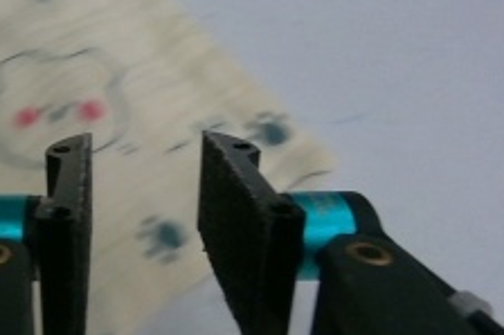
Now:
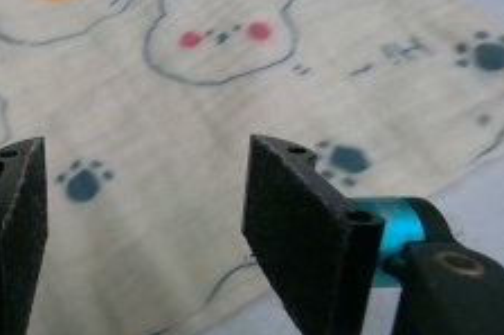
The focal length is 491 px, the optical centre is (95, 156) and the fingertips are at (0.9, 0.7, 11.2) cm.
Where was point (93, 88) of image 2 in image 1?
out of view
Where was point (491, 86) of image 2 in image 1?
[271, 160]
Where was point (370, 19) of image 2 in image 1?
[181, 98]
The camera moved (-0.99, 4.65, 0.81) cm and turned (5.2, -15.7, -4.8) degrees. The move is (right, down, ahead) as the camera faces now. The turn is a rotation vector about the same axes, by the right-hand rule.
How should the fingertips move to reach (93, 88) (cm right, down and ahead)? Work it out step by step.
Same point in image 1: out of view, so can't triangulate
Depth ≈ 17.0 cm
Right of the camera = (x - centre x) * depth / focal length = (93 - 95) * 17.0 / 491 = -0.1 cm
Down from the camera = (y - centre y) * depth / focal length = (88 - 156) * 17.0 / 491 = -2.4 cm
From the fingertips = (right, down, depth) - fingertips = (-0.1, -2.4, 17.0) - (0.9, 0.7, 11.2) = (-1.0, -3.1, 5.8) cm
Would the fingertips close on that exact spot? no
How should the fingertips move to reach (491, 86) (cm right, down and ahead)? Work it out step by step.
Same point in image 1: (271, 160)
Lens distortion: small
Without the rotation = (271, 160) rotated by (-5.2, 15.7, 4.8) degrees = (443, 233)
Disparity in y = 233 - 86 = 147 px
Pixels from centre = 233 - 156 = 77 px
Depth = (focal length * move down - pixels from centre * move ahead) / disparity = (491 * 4.65 - 77 * 0.81) / 147 = (2283.15 - 62.37) / 147 = 2220.78 / 147 = 15.1 cm
Right of the camera = (x - centre x) * depth / focal length = (491 - 95) * 15.1 / 491 = 12.2 cm
Down from the camera = (y - centre y) * depth / focal length = (86 - 156) * 15.1 / 491 = -2.2 cm
From the fingertips = (right, down, depth) - fingertips = (12.2, -2.2, 15.1) - (0.9, 0.7, 11.2) = (11.3, -2.9, 3.9) cm
Would the fingertips close on that exact spot? no
